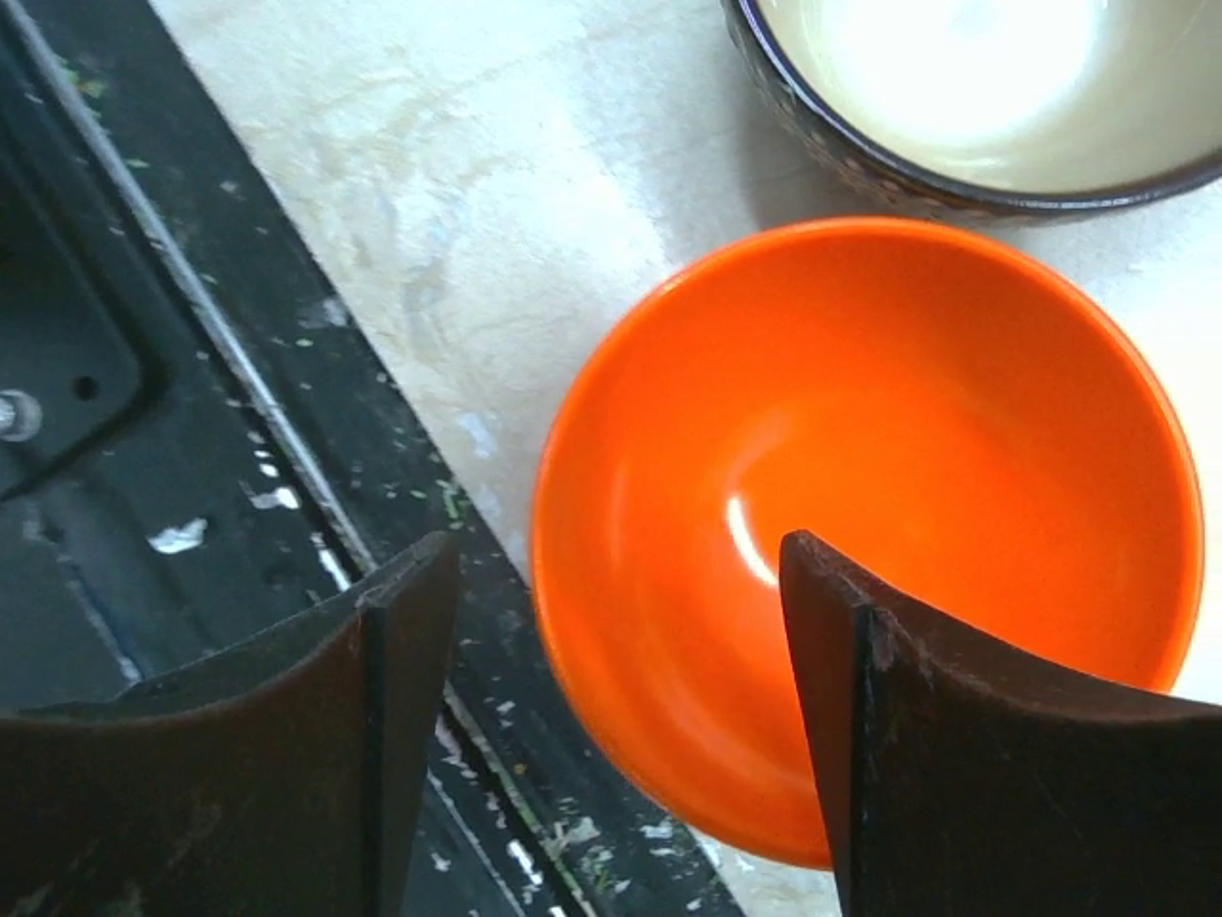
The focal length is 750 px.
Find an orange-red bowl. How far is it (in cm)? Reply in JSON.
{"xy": [898, 459], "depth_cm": 15.5}
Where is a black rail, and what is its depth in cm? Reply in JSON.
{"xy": [115, 287], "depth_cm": 19.0}
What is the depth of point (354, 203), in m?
0.189
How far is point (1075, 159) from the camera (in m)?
0.141
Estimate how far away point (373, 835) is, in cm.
9.7
